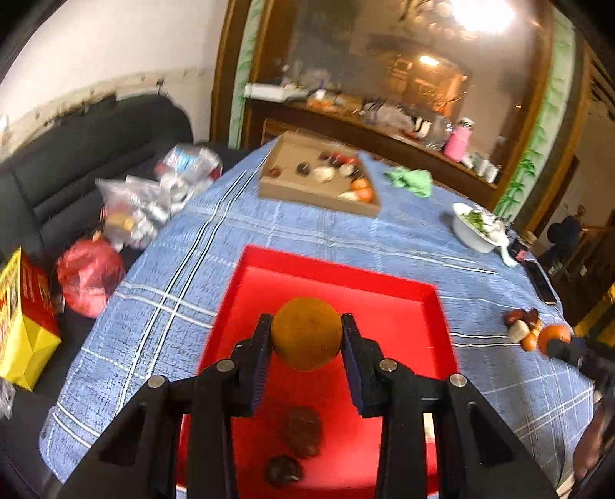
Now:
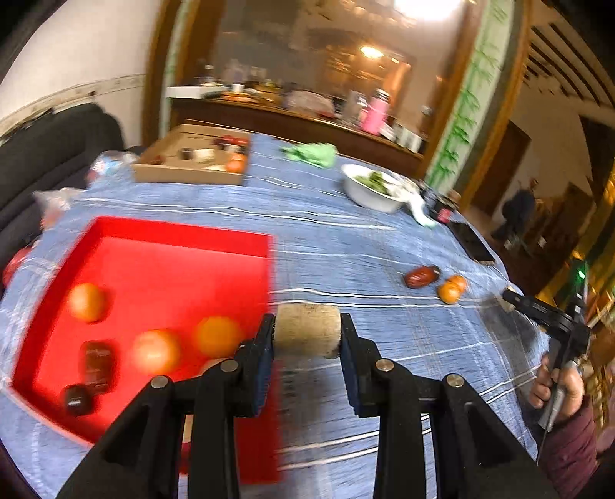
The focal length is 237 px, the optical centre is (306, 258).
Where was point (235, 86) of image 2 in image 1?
[318, 93]
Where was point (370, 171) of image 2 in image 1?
[470, 209]
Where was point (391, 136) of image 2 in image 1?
[470, 165]
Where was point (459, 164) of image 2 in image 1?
[525, 195]
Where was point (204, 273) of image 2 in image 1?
[379, 320]
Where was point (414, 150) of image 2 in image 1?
[490, 180]
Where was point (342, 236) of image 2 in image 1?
[462, 279]
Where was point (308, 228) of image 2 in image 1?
[440, 271]
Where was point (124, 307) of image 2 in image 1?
hidden
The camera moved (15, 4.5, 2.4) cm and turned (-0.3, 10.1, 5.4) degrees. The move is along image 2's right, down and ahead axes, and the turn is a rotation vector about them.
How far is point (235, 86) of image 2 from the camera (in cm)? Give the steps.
In image 1: (318, 93)
Lens distortion: too large to triangulate
Estimated depth ≈ 84.3 cm
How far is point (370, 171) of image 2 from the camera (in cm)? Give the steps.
In image 1: (470, 209)
Lens distortion: too large to triangulate
Estimated depth ≈ 49.8 cm
